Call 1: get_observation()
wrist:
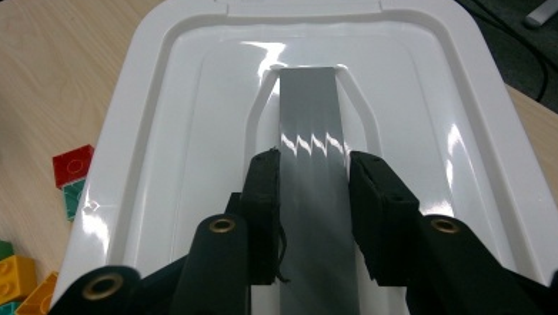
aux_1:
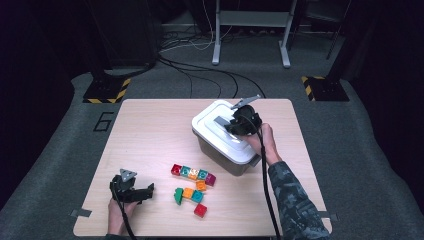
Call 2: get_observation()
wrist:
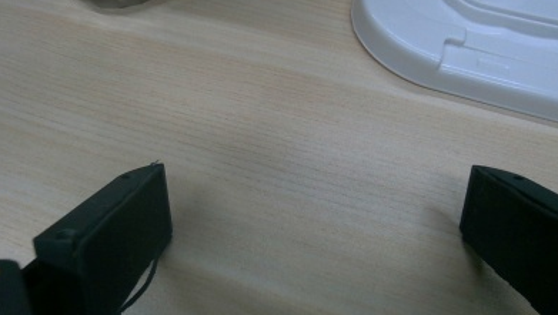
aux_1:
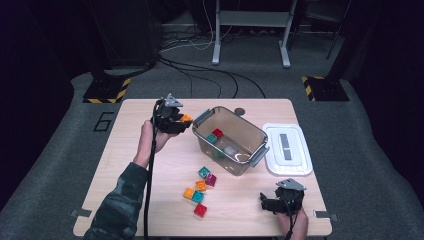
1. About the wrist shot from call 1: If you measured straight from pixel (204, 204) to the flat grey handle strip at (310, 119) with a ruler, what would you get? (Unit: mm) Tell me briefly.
Just about 64 mm.
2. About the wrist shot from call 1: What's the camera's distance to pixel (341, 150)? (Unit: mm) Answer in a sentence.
It's about 126 mm away.
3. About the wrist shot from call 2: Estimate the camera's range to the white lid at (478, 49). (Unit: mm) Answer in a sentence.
It's roughly 117 mm from the lens.
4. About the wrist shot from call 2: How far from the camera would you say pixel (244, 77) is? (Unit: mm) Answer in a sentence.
I'd say 126 mm.
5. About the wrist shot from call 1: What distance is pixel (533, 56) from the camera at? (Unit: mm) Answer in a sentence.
That's 1187 mm.
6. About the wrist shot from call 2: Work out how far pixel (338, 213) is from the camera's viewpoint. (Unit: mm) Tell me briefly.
About 99 mm from the camera.
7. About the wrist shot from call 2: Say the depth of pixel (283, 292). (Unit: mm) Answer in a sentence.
The depth is 89 mm.
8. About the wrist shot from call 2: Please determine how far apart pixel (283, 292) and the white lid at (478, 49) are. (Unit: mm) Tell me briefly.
Straight line: 115 mm.
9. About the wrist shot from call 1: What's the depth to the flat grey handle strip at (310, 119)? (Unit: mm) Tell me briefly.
Around 140 mm.
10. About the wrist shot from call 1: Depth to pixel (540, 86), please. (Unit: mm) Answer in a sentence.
It's about 1123 mm away.
